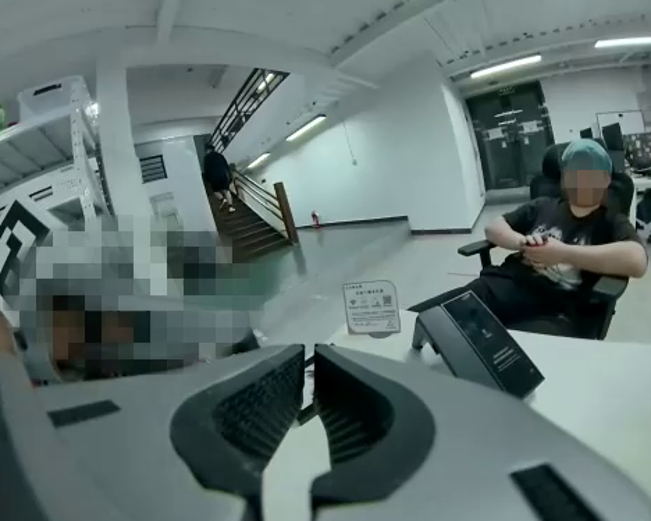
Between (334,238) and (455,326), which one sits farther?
(334,238)

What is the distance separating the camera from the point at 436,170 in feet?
9.646

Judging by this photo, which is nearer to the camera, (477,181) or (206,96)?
(477,181)

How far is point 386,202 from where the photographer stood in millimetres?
3798

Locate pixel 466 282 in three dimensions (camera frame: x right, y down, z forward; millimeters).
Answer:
(1375, 226, 1859)

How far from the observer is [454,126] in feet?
8.381

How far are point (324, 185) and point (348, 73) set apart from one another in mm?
2503

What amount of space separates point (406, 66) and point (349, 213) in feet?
9.734

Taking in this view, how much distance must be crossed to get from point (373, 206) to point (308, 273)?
2265 millimetres

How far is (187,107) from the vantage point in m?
4.540

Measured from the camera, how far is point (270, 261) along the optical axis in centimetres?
338.1

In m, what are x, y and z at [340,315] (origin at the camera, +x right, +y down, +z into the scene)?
(0.148, 0.551, 2.080)

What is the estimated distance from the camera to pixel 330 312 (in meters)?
2.174

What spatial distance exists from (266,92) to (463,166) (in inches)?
150.43

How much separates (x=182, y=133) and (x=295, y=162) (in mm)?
4537

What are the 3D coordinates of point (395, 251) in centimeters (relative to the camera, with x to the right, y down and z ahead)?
(108.0, -13.1, 315.5)

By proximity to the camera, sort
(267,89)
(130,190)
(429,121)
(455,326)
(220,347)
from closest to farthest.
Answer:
(220,347)
(455,326)
(130,190)
(429,121)
(267,89)

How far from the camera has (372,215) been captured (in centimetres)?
412.4

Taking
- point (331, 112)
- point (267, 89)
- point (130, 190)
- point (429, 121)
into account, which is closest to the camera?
point (130, 190)

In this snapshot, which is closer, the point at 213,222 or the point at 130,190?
the point at 130,190

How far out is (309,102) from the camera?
3130 millimetres

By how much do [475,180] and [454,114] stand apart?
1.331m

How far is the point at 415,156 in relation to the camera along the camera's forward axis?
3050 millimetres
